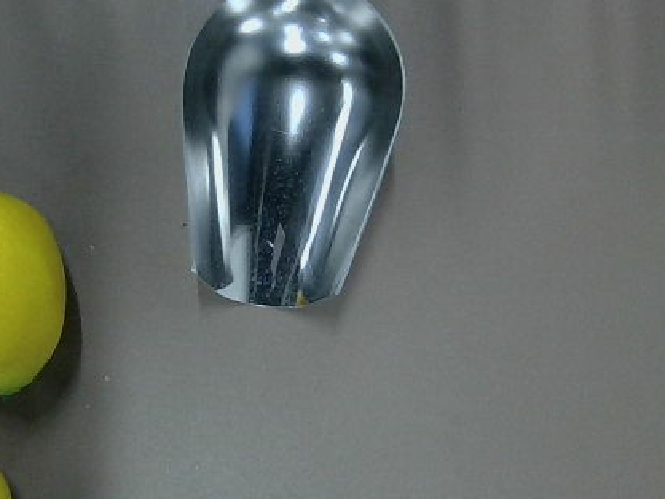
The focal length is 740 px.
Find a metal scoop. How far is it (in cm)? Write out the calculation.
Pixel: (294, 70)
Endpoints: (184, 96), (402, 96)
Apparent size = 402 − 184 = 218 px
True size ≈ 9.7 cm
Distance from the camera = focal length × true size ÷ apparent size = 740 × 9.7 ÷ 218 = 32.9 cm
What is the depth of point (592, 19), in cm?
36.6
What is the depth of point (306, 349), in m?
0.37
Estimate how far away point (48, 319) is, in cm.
31.8
